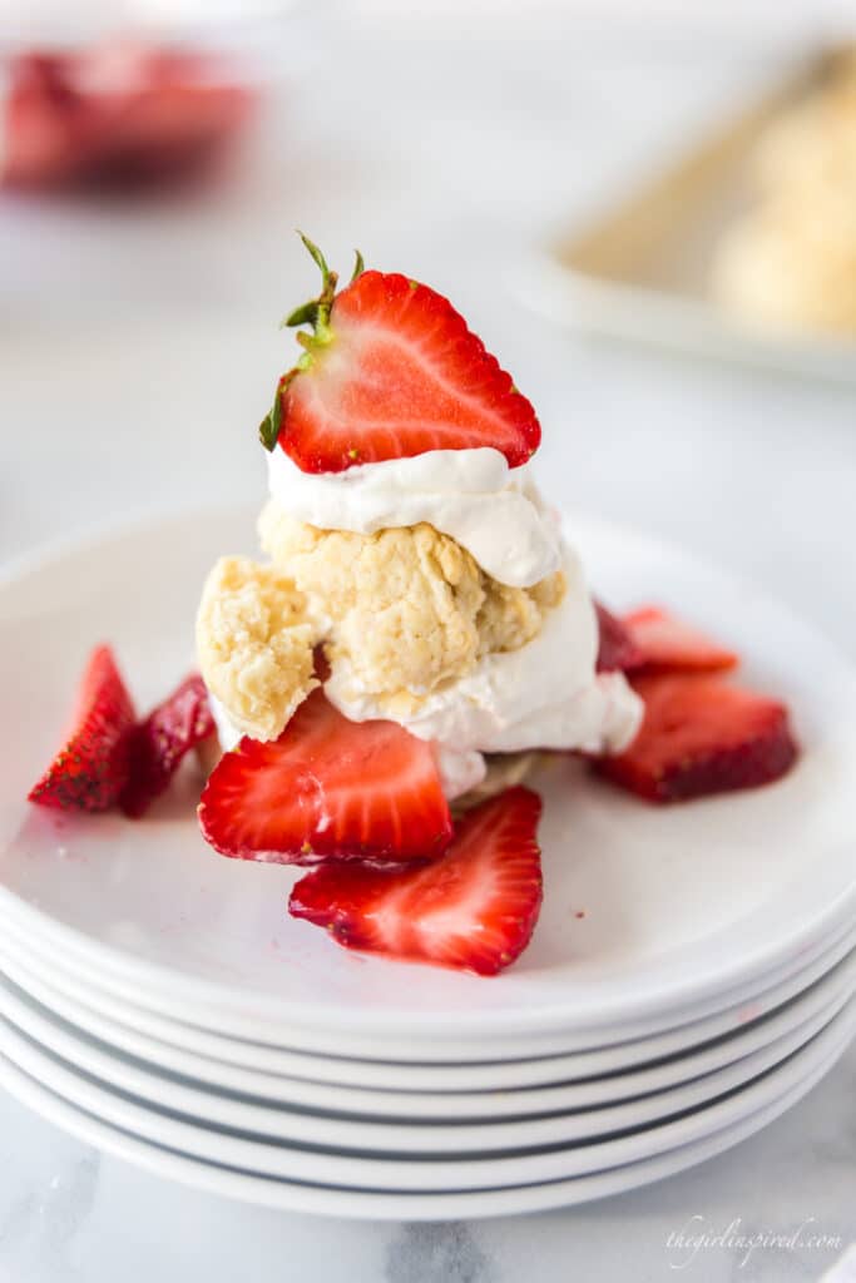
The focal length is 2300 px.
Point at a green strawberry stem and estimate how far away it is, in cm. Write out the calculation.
Position in the image: (306, 341)
Edge pixels: (265, 446), (357, 252)
Size in pixels = sqrt((357 - 265)**2 + (446 - 252)**2) = 215 px
Physical size ~ 3.6 cm
Distance = focal length * physical size / size in pixels = 2300 * 3.6 / 215 = 38.5 cm
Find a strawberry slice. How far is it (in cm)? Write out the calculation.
Position in the image: (392, 380)
Edge pixels: (298, 362), (534, 411)
Size in pixels = sqrt((534 - 298)**2 + (411 - 362)**2) = 241 px
Physical size ~ 4.0 cm
Distance = focal length * physical size / size in pixels = 2300 * 4.0 / 241 = 38.2 cm
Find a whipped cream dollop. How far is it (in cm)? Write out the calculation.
Position in the image: (436, 500)
Edge pixels: (270, 475), (559, 531)
Size in pixels = sqrt((559 - 270)**2 + (531 - 475)**2) = 294 px
Physical size ~ 5.0 cm
Distance = focal length * physical size / size in pixels = 2300 * 5.0 / 294 = 39.1 cm
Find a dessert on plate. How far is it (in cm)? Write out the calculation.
Position in the image: (415, 654)
Edge pixels: (359, 259), (456, 967)
Size in pixels = sqrt((456 - 359)**2 + (967 - 259)**2) = 715 px
Physical size ~ 12.2 cm
Distance = focal length * physical size / size in pixels = 2300 * 12.2 / 715 = 39.2 cm
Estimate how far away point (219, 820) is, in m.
0.384
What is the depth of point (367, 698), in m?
0.395
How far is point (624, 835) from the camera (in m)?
0.414
